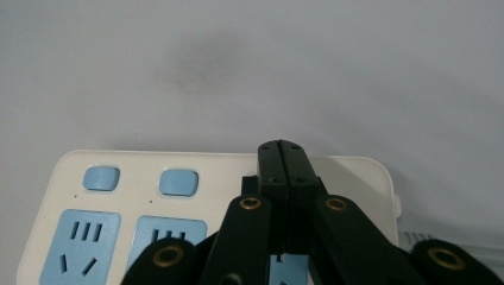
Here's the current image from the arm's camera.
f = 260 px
How wide does the hand have to open to take the button at [178, 181]? A rough figure will do.
12 millimetres, roughly.

